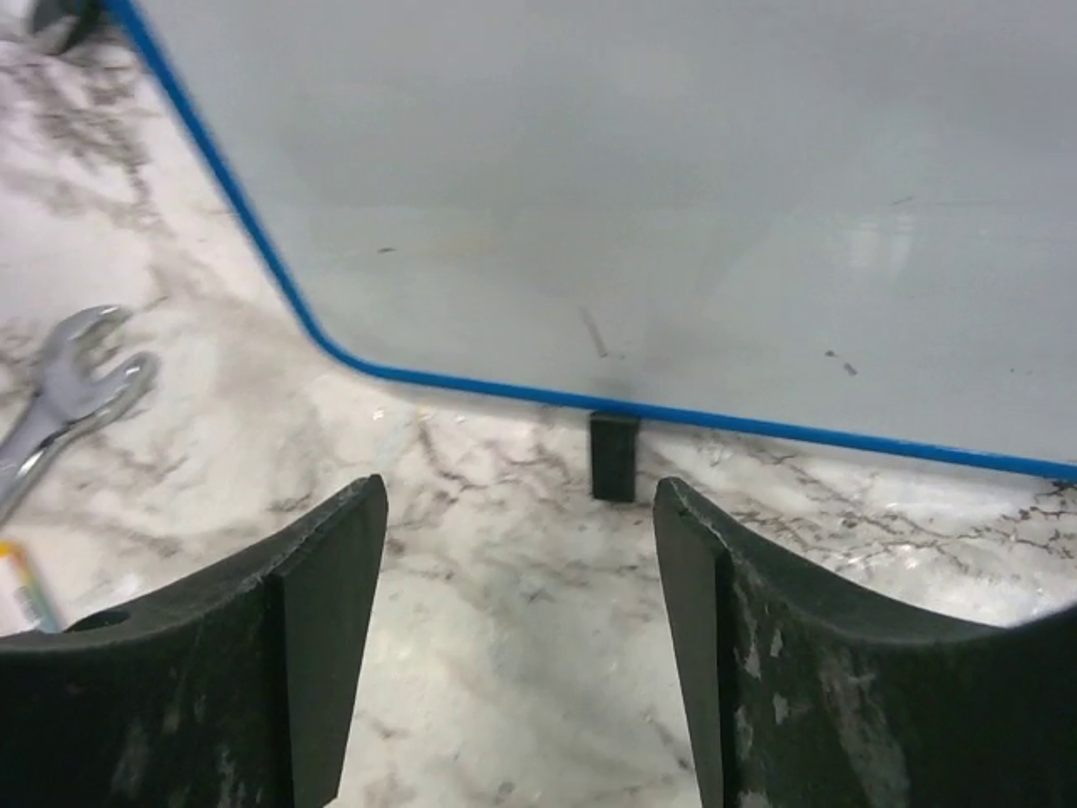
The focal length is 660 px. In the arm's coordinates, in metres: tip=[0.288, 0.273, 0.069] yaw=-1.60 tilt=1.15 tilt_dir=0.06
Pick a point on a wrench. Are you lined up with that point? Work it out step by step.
Wrench: pixel (73, 403)
Going straight down, the gripper lands at: (560, 520)
Offset right in the image ≈ -0.177 m
Offset up in the image ≈ 0.046 m
Image right, in the arm's axes = (cos(yaw), sin(yaw)) = (cos(-1.60), sin(-1.60)) = (-0.029, -1.000)
Image up, in the arm's axes = (-sin(yaw), cos(yaw)) = (1.000, -0.029)
Move = offset right × image right + offset up × image up = -0.177 × (-0.029, -1.000) + 0.046 × (1.000, -0.029) = (0.051, 0.176) m
Goal = tip + move = (0.288, 0.273) + (0.051, 0.176) = (0.339, 0.449) m
Distance to move = √(0.051² + 0.176²) = 0.183 m
Lined up (within 0.02 m)? 0.183 ≥ 0.02, so no
